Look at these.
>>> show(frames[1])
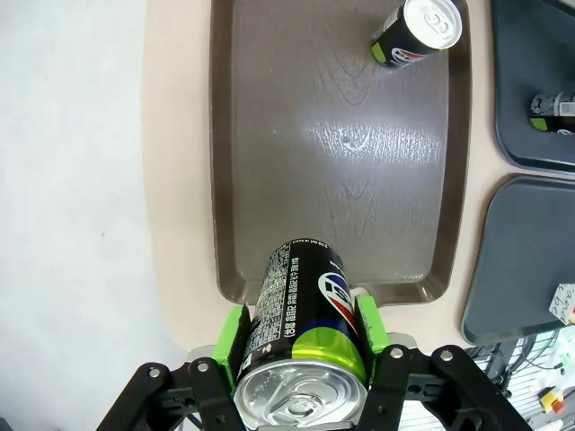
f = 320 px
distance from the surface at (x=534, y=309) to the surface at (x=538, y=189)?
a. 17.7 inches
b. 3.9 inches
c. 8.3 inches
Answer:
c. 8.3 inches
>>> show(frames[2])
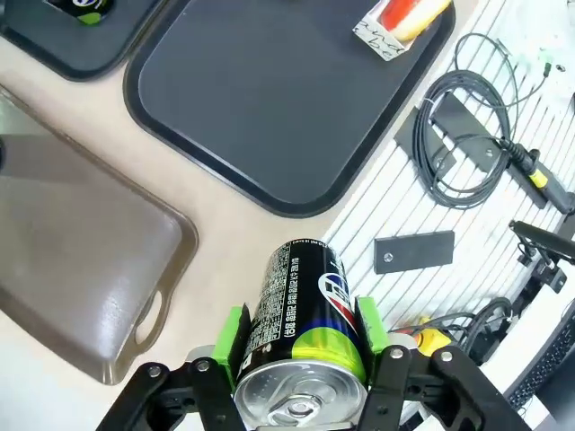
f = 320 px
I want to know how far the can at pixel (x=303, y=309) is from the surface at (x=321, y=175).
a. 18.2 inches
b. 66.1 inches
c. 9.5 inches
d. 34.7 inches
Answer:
c. 9.5 inches
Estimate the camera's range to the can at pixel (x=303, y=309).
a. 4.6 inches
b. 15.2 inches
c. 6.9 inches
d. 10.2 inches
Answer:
a. 4.6 inches
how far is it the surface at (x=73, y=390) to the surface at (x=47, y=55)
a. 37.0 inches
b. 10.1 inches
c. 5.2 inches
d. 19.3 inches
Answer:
d. 19.3 inches
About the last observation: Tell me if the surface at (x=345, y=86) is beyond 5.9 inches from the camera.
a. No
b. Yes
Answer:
b. Yes
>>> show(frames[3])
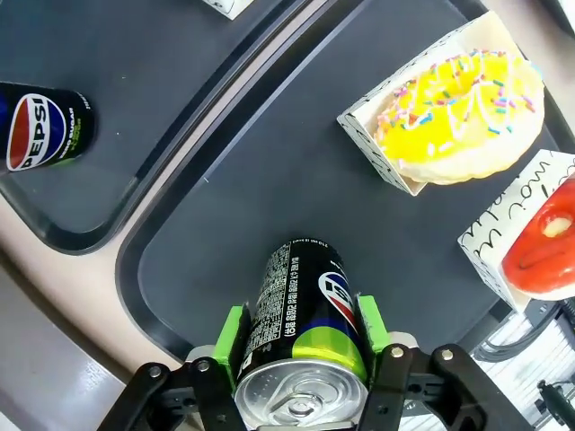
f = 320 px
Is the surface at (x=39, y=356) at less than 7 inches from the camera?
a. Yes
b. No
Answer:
b. No
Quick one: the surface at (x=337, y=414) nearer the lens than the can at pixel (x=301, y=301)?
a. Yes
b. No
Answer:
a. Yes
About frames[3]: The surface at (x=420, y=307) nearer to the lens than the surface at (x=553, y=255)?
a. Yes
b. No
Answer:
b. No
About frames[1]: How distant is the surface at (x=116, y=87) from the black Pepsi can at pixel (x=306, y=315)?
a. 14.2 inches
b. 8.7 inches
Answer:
a. 14.2 inches
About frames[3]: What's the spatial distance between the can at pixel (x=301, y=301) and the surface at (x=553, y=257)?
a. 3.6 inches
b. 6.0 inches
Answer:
b. 6.0 inches
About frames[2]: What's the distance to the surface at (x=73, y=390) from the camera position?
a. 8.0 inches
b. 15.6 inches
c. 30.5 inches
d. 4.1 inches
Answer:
b. 15.6 inches
